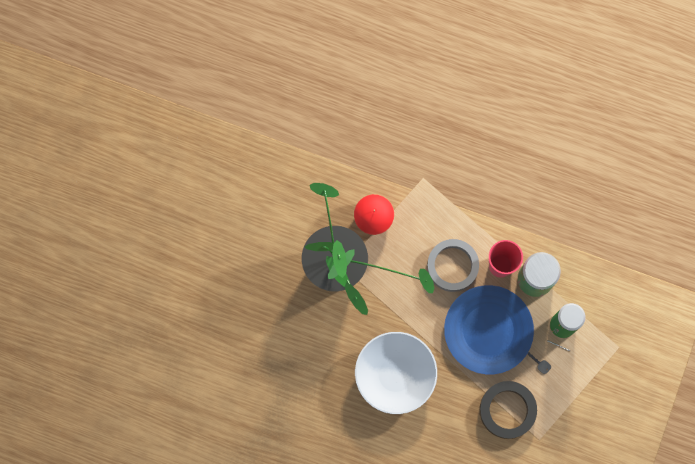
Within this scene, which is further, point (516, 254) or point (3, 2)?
point (3, 2)

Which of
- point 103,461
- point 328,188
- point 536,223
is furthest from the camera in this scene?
point 536,223

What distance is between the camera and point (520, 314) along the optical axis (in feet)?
10.561

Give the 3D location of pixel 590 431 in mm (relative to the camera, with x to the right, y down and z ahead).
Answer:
(485, 398, 3190)

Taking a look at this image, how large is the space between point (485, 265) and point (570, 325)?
0.244 m

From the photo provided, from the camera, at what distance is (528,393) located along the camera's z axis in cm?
317.9

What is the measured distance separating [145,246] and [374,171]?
3.456 ft

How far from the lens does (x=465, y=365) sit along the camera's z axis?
3.196 metres

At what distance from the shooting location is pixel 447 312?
3215mm

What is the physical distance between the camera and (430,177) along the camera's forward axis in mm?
4172

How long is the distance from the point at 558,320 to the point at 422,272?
0.288 meters

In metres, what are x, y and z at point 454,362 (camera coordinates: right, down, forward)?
(0.215, 0.263, 3.214)

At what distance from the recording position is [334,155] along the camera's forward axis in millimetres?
4182

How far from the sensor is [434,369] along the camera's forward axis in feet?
10.395

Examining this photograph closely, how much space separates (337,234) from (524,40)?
1.307 meters

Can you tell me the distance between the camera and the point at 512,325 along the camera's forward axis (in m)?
3.223

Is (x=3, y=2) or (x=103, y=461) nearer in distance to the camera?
(x=103, y=461)
